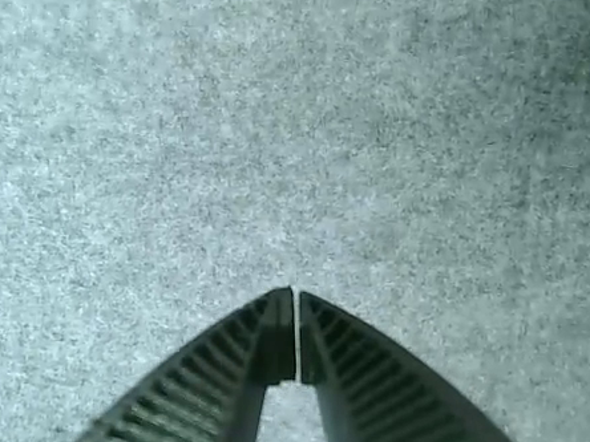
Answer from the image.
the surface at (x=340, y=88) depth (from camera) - 27.2 centimetres
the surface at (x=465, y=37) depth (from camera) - 25.4 centimetres
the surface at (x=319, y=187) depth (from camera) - 28.0 centimetres
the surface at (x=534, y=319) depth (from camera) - 25.8 centimetres
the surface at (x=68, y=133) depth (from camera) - 31.6 centimetres
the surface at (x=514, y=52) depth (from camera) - 24.9 centimetres
